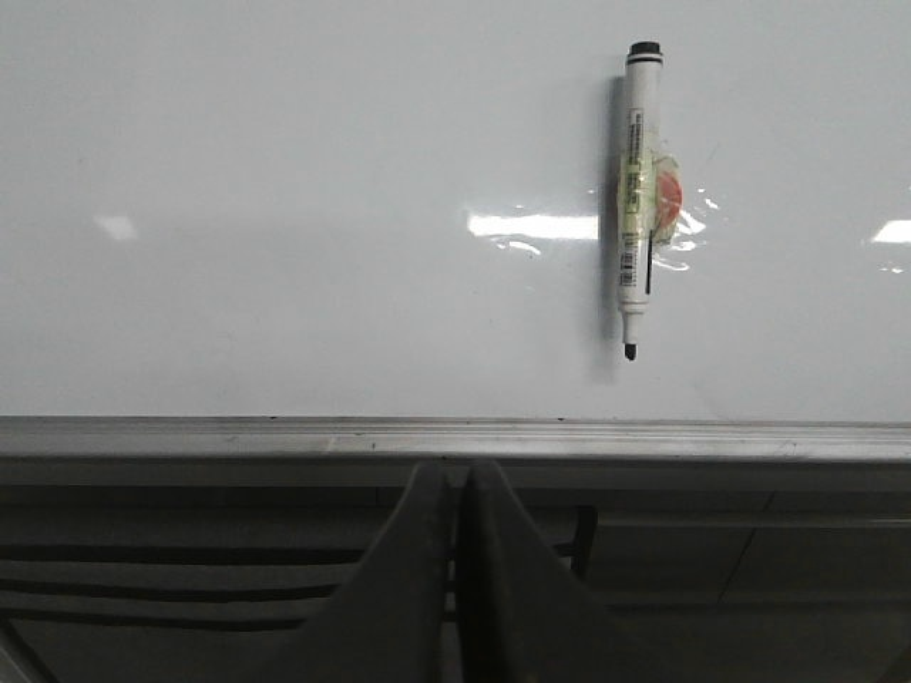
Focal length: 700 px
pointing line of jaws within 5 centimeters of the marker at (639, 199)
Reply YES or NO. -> NO
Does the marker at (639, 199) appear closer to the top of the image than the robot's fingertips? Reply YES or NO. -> YES
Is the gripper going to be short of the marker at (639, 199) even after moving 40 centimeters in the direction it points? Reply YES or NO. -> NO
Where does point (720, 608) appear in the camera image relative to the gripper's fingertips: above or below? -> below
